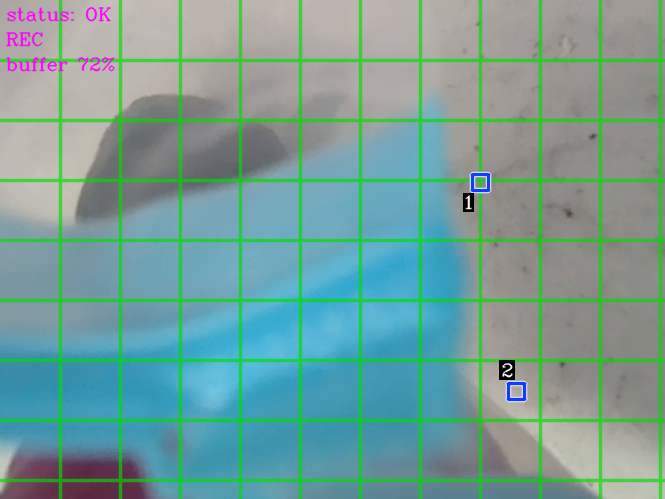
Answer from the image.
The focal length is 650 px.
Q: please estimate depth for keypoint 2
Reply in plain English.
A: The range from the camera to keypoint 2 is 162 mm.
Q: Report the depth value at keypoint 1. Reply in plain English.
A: The distance from the camera to keypoint 1 is 166 mm.
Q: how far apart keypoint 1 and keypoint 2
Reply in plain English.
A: Keypoint 1 and keypoint 2 sit about 46 mm from each other.
